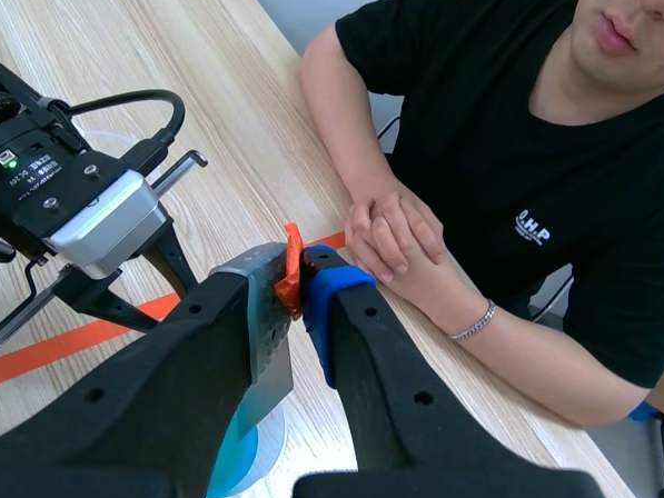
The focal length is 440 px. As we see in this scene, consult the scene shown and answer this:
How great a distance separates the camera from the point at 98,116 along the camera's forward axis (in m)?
0.49

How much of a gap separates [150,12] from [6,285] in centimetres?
44.5

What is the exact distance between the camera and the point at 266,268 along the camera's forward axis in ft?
0.37

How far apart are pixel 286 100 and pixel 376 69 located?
13.5cm

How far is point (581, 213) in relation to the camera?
0.51 meters

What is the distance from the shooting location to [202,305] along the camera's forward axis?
9.0cm

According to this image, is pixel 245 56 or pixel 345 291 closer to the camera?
pixel 345 291

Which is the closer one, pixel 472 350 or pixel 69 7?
pixel 472 350

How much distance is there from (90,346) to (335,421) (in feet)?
0.74

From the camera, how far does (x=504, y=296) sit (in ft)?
2.26

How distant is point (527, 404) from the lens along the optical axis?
0.51m

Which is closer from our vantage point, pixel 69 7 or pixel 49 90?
pixel 49 90

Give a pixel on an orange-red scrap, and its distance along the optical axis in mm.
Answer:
(293, 261), 124 mm

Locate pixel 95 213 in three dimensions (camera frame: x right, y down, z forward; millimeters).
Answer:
(-95, -14, 175)

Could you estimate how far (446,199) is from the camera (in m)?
0.63

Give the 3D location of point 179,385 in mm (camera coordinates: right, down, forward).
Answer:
(-27, 24, 76)

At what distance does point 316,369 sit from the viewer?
0.43m
